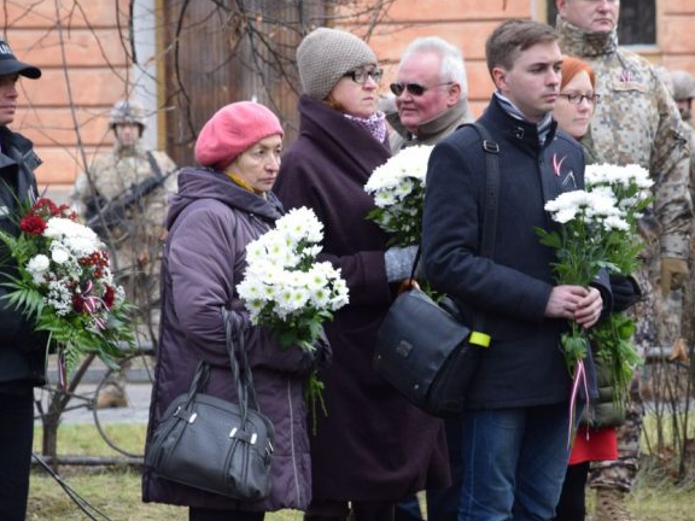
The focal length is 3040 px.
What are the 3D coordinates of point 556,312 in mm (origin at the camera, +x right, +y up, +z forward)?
(652, -164, 9475)

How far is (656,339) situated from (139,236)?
3693 mm

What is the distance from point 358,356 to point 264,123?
3.16 ft

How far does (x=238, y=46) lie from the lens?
49.0ft

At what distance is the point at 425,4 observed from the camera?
31199 mm

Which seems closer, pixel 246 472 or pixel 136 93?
pixel 246 472

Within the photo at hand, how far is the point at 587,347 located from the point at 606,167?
0.69 meters

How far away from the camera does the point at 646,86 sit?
42.9ft

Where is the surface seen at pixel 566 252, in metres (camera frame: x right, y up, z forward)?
(0.70, 0.02, 9.65)

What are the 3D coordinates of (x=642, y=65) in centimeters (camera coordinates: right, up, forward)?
(129, 85, 1326)

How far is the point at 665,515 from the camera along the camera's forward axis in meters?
14.6

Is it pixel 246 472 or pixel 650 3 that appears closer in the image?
pixel 246 472

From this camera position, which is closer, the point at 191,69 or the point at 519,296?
the point at 519,296

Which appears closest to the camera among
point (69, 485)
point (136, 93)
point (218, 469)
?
point (218, 469)

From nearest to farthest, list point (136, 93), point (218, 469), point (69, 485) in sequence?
point (218, 469) < point (69, 485) < point (136, 93)

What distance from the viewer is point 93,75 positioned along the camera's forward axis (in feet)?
103

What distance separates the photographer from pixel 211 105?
3194 cm

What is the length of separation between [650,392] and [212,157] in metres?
6.39

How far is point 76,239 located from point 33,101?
2124cm

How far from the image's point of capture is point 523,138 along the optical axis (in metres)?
9.89

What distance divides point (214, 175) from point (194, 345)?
672 mm

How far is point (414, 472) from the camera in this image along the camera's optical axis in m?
10.5

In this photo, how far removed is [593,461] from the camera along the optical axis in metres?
12.2
